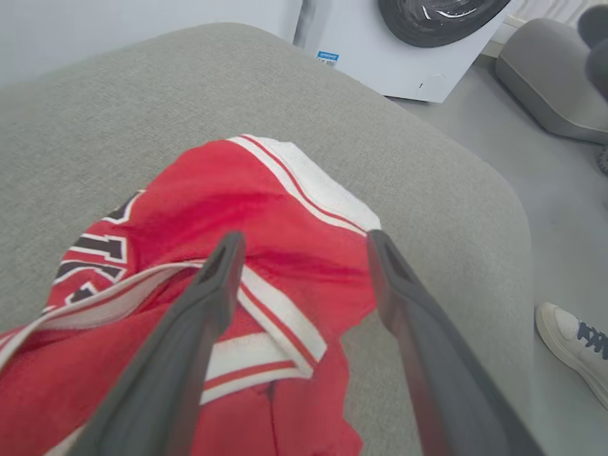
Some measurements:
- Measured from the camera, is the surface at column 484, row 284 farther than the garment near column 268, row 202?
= Yes.
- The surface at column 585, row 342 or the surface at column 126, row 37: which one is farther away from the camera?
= surface at column 585, row 342
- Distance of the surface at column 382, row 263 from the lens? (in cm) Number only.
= 9.3
